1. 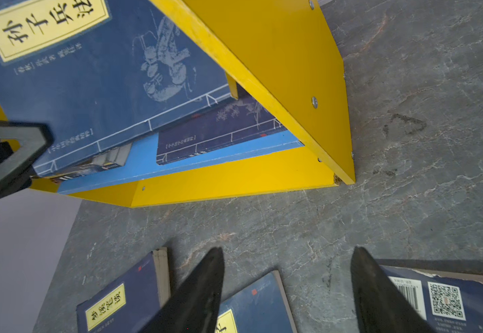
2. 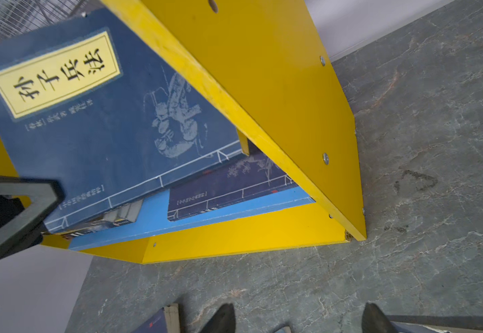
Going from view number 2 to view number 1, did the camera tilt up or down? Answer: Down
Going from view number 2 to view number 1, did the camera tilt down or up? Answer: Down
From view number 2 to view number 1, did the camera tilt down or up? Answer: Down
